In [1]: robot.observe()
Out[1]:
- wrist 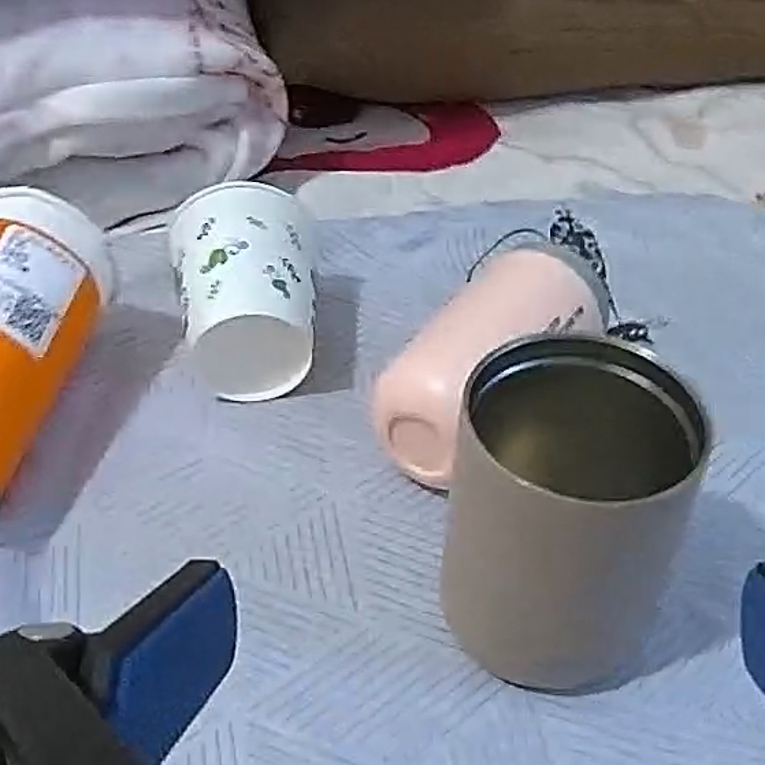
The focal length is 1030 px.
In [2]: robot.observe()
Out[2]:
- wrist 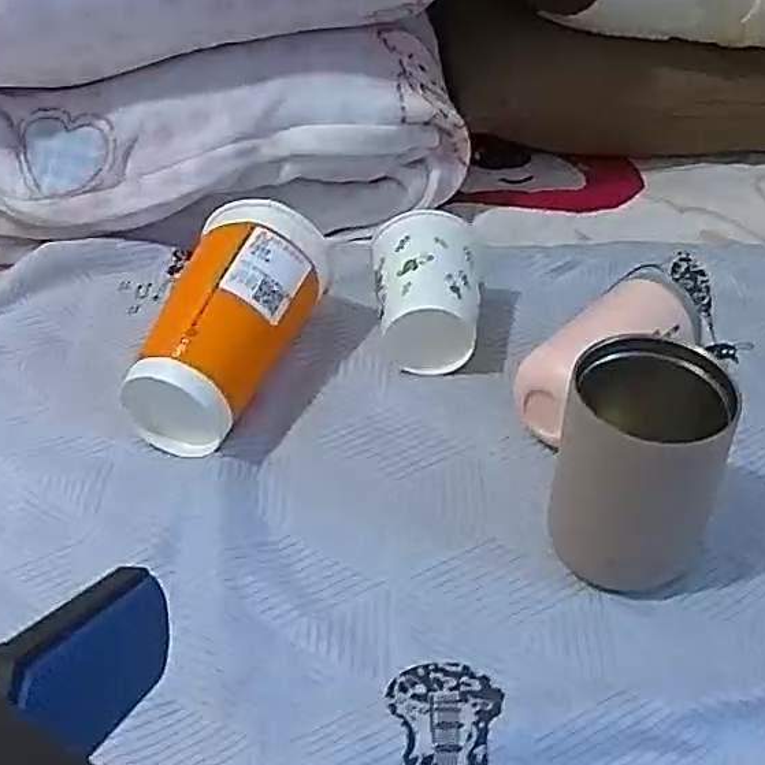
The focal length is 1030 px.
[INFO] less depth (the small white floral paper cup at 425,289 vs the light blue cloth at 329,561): the light blue cloth
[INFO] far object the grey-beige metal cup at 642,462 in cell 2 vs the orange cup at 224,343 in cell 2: the orange cup
